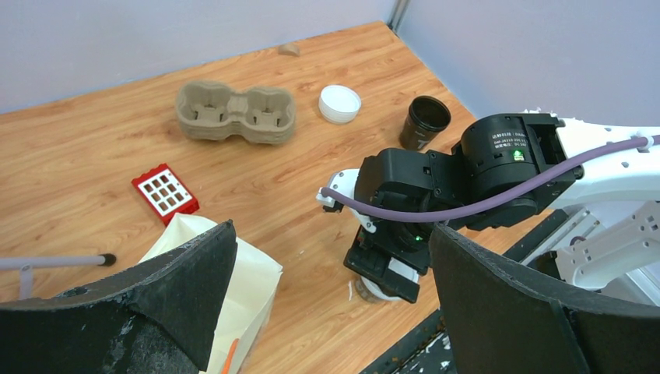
Input: Tell me the sideways distance I'd have to cover to line up with the white paper bag seen at column 258, row 269. Measure in cm. Use signs: + is right.
Output: -6.8
Input: Would moving the gripper 4 cm in its pointing direction leave it still before the white paper bag seen at column 258, row 269? True or false?
Output: True.
